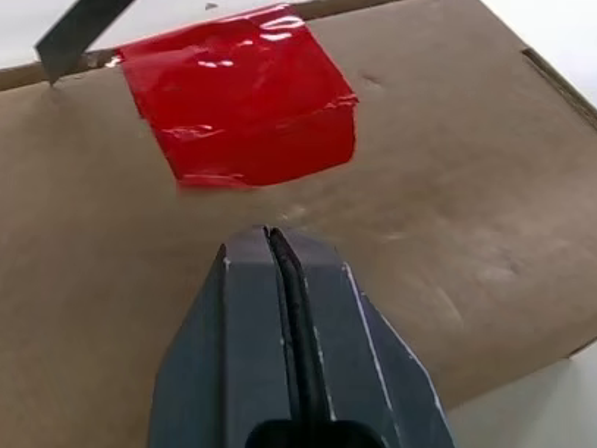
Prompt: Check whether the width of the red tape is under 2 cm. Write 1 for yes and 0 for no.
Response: 0

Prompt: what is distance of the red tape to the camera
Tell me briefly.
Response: 13.0 cm from the camera.

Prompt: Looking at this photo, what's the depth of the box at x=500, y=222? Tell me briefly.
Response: The camera is 11.9 cm from the box at x=500, y=222.

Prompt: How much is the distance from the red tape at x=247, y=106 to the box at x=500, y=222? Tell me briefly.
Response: Approximately 5.9 cm.

